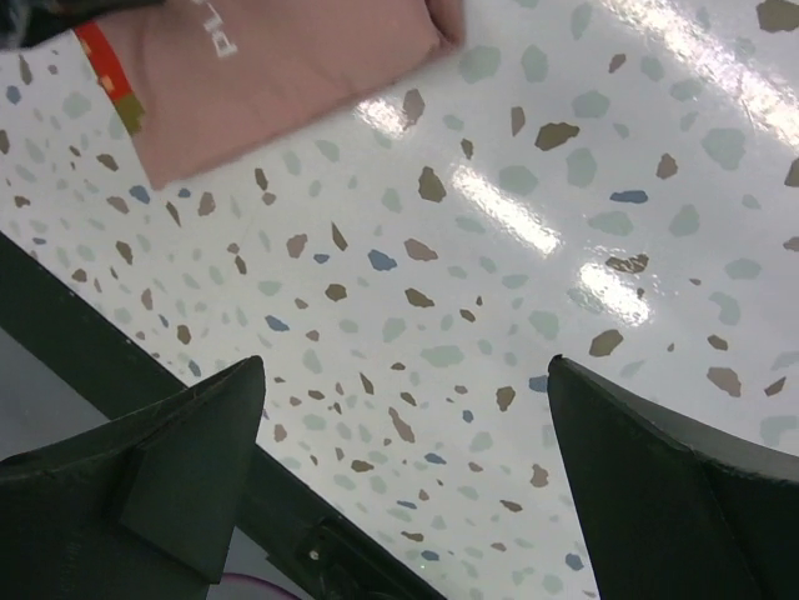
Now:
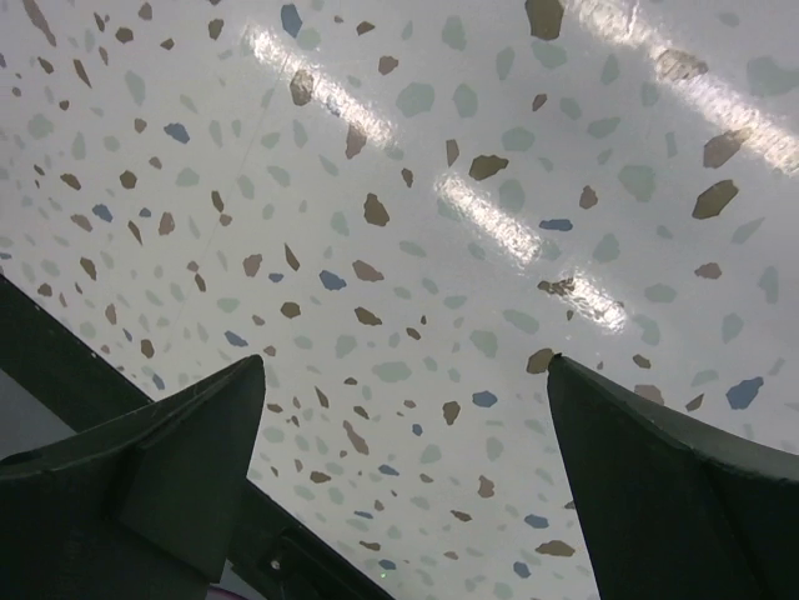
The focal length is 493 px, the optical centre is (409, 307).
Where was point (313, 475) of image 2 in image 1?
[355, 464]
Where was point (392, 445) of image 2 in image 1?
[440, 433]
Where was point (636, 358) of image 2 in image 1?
[711, 338]
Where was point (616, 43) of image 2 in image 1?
out of view
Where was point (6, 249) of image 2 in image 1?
[41, 234]
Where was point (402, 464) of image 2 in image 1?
[450, 452]
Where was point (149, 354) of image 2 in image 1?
[185, 340]
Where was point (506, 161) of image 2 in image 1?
[576, 129]
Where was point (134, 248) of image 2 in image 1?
[172, 230]
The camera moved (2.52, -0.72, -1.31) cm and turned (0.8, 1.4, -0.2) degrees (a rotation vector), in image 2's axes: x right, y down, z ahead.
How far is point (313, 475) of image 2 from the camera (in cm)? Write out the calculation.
In image 1: (355, 464)
Lens distortion: small
Corrected for the turn = (355, 464) rotated by (-0.8, -1.4, 0.2) degrees = (342, 472)
Parallax in x = 342 − 313 = 29 px
Pixels from centre = 342 − 409 = -67 px
Depth = (focal length × move right − pixels from centre × move ahead) ÷ parallax = (493 × 2.52 − (-67) × (-1.31)) ÷ 29 = (1242.36 − 87.77) ÷ 29 = 1154.59 ÷ 29 = 39.8 cm
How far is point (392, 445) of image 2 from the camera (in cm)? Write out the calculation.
In image 1: (440, 433)
Lens distortion: small
Corrected for the turn = (440, 433) rotated by (-0.8, -1.4, 0.2) degrees = (428, 440)
Parallax in x = 428 − 392 = 36 px
Pixels from centre = 428 − 409 = 19 px
Depth = (focal length × move right − pixels from centre × move ahead) ÷ parallax = (493 × 2.52 − 19 × (-1.31)) ÷ 36 = (1242.36 − (-24.89)) ÷ 36 = 1267.25 ÷ 36 = 35.2 cm
